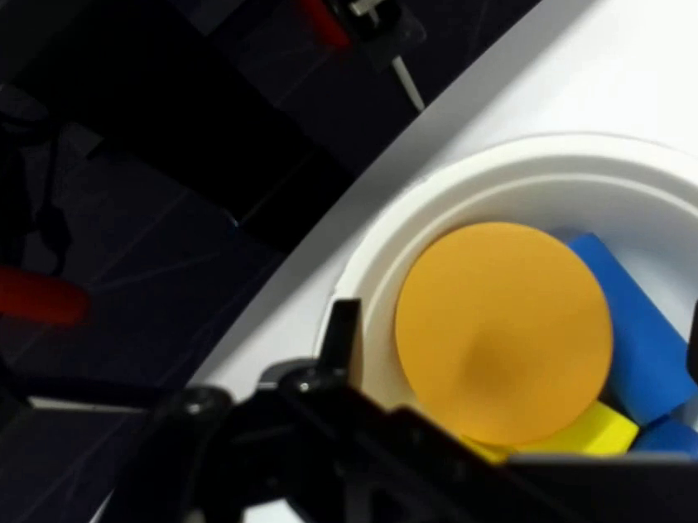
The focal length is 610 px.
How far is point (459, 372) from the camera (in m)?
0.195
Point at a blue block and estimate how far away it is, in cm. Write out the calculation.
Location: (650, 379)
Edges: (617, 260), (662, 415)
Size in the image = sqrt((662 - 617)**2 + (415 - 260)**2) = 161 px
True size ~ 5.2 cm
Distance = focal length * true size / size in the image = 610 * 5.2 / 161 = 19.7 cm
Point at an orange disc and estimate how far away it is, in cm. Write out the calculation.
Location: (503, 323)
Edges: (503, 223), (503, 444)
Size in the image = 444 - 223 = 221 px
True size ~ 7.1 cm
Distance = focal length * true size / size in the image = 610 * 7.1 / 221 = 19.6 cm
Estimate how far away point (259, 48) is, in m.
1.384
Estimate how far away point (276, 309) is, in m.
0.278
